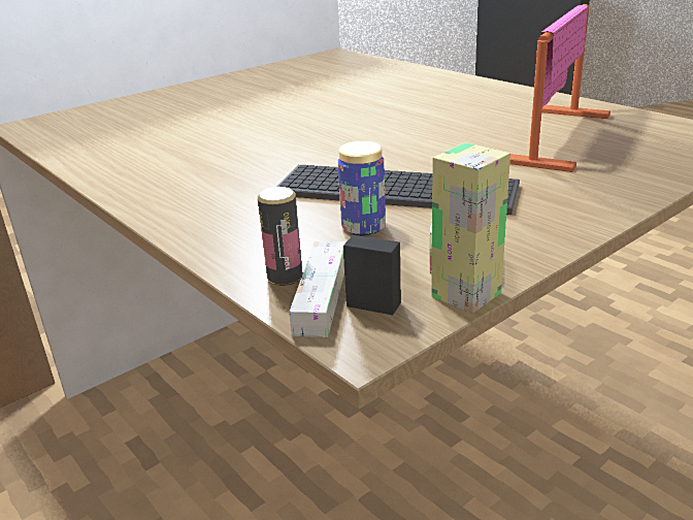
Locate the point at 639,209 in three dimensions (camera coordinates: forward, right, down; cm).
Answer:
(115.6, 49.0, -8.4)

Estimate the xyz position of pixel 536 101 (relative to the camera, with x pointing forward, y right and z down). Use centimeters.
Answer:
(129.2, 35.5, -29.5)

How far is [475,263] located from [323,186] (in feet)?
1.543

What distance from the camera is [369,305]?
922 mm

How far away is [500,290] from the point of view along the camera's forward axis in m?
0.945

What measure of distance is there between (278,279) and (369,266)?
159mm

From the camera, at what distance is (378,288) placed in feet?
2.960

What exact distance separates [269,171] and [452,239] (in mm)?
610

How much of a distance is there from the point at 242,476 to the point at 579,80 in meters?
1.310

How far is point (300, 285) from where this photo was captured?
0.921m

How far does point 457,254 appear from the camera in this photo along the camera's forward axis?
0.886 m

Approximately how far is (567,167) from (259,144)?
2.170ft

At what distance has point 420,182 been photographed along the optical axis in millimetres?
1266

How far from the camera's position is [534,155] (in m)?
1.341

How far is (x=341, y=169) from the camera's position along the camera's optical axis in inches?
42.56

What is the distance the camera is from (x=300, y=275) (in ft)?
3.287

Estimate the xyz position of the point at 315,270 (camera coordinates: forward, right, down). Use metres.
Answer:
(0.953, -0.043, 0.015)

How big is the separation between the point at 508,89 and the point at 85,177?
1.093 meters
